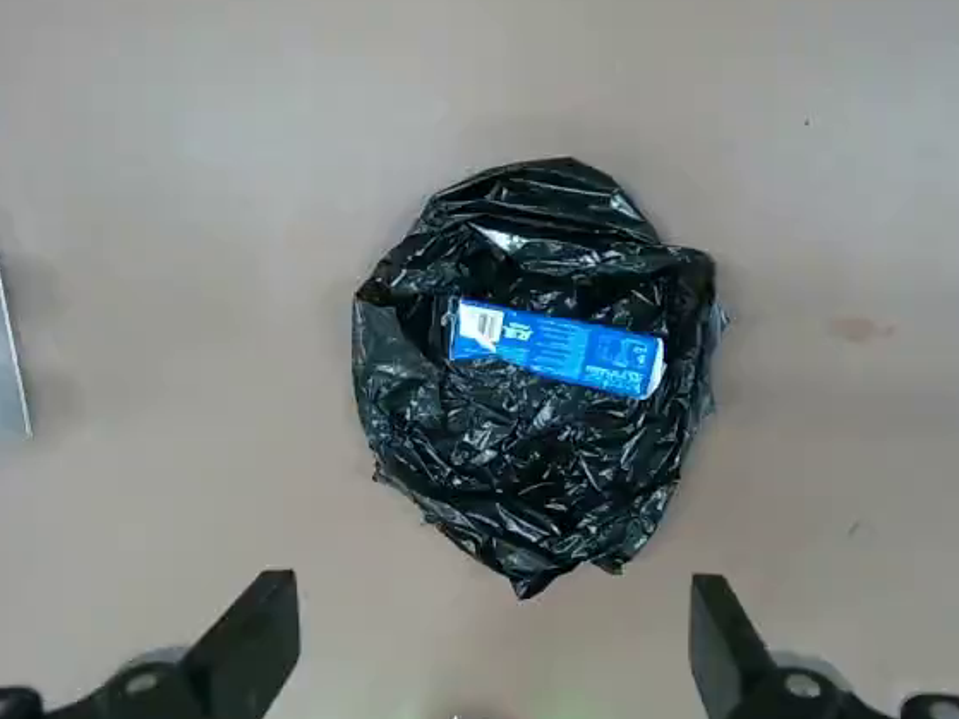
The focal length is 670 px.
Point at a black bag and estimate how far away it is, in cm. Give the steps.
Location: (542, 474)
Endpoints: (393, 249), (679, 479)
Span in pixels = √((679 − 393)² + (479 − 249)²) = 367 px
Real span ≈ 33.0 cm
Distance = focal length × real span / span in pixels = 670 × 33.0 / 367 = 60.2 cm
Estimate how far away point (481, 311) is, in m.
0.562
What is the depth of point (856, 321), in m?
0.624
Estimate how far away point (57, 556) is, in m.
0.695
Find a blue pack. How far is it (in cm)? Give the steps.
Location: (611, 359)
Endpoints: (451, 327), (663, 371)
Span in pixels = √((663 − 451)² + (371 − 327)²) = 217 px
Real span ≈ 18.6 cm
Distance = focal length × real span / span in pixels = 670 × 18.6 / 217 = 57.4 cm
